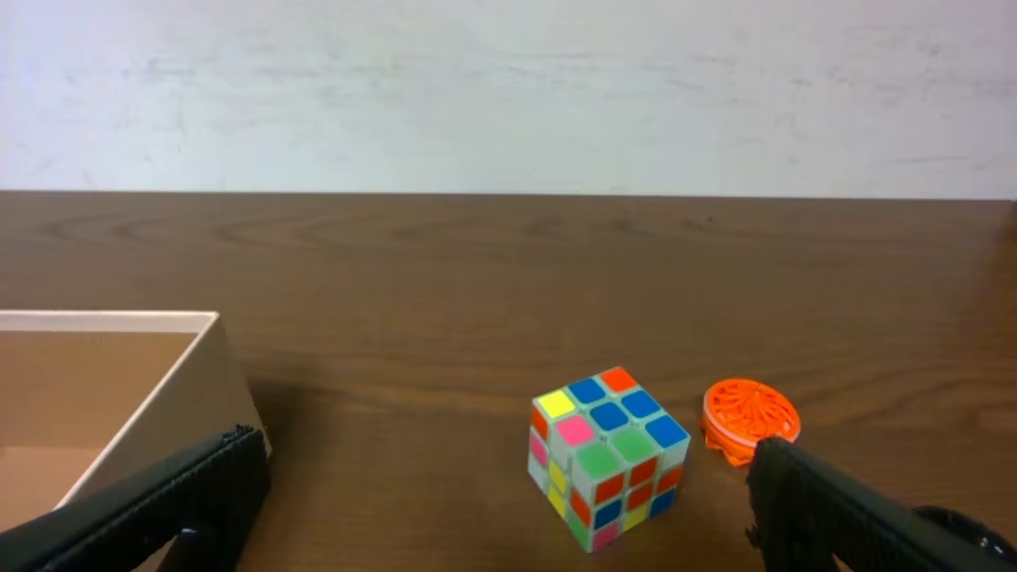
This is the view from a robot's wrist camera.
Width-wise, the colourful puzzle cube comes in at 77 millimeters.
